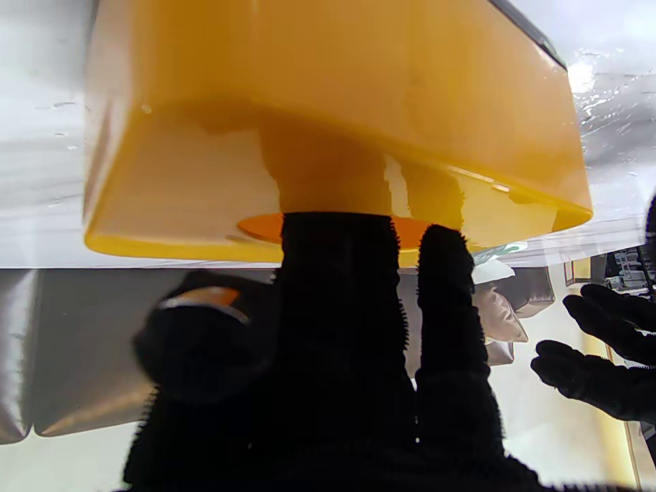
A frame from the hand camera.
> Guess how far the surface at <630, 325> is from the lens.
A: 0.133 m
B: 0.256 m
B
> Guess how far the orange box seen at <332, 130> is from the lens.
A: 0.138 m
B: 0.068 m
B
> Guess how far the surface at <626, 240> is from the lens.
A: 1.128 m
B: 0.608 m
B
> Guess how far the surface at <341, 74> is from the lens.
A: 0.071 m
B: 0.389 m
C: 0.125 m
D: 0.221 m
A
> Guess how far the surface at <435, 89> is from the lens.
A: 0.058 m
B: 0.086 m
B
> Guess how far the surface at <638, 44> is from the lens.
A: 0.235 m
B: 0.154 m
B
